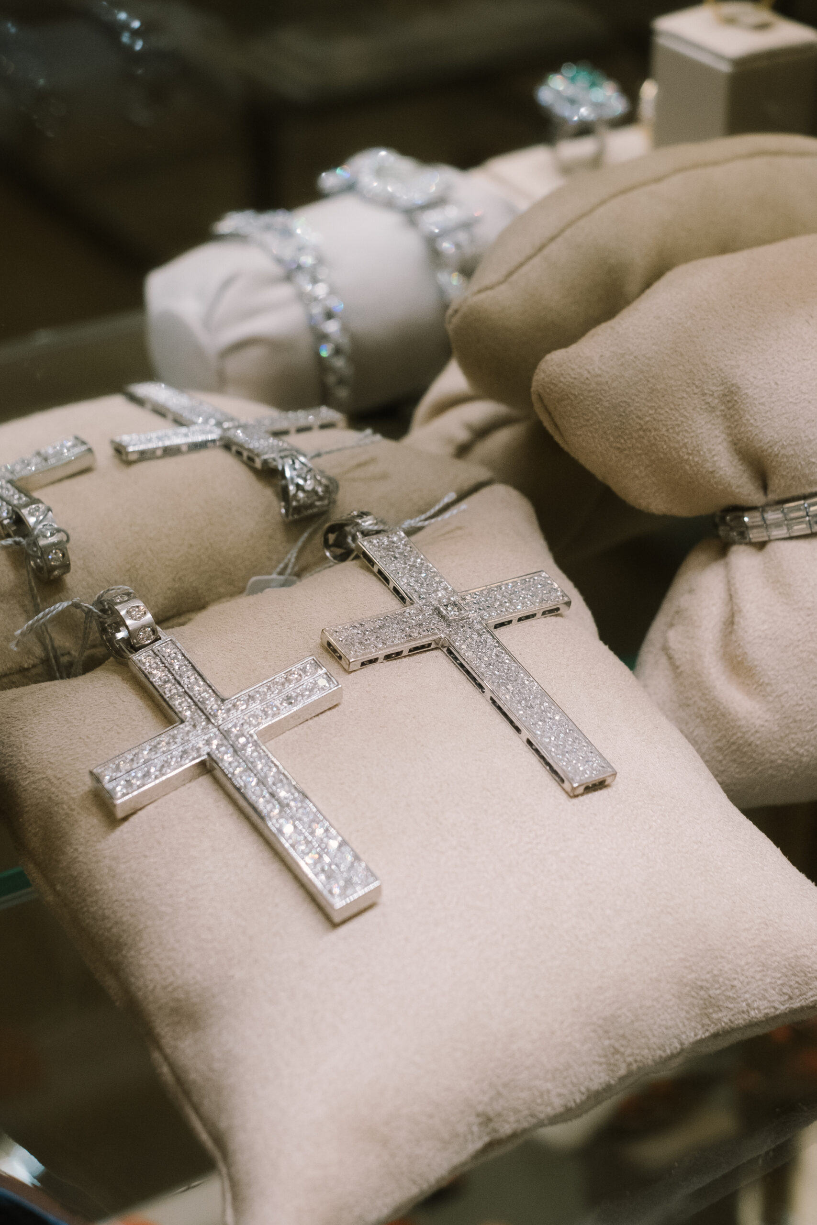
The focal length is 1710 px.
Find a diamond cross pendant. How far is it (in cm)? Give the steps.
Position in the image: (230, 753)
Endpoints: (95, 602), (373, 900)
Size in the image = √((373 - 95)² + (900 - 602)²) = 408 px
Physical size ≈ 6.7 cm
Depth = focal length · physical size / size in the image = 1710 · 6.7 / 408 = 28.1 cm
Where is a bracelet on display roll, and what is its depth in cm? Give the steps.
Position in the image: (307, 284)
Endpoints: (250, 208), (351, 395)
Size in the image = √((351 - 250)² + (395 - 208)²) = 213 px
Physical size ≈ 5.0 cm
Depth = focal length · physical size / size in the image = 1710 · 5.0 / 213 = 40.1 cm
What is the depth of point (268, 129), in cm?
50.1
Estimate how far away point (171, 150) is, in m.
0.48
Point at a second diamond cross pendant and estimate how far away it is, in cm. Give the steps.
Position in the image: (463, 641)
Endpoints: (329, 526), (615, 773)
Size in the image = √((615 - 329)² + (773 - 526)²) = 378 px
Physical size ≈ 6.6 cm
Depth = focal length · physical size / size in the image = 1710 · 6.6 / 378 = 29.9 cm
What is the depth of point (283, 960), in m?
0.27
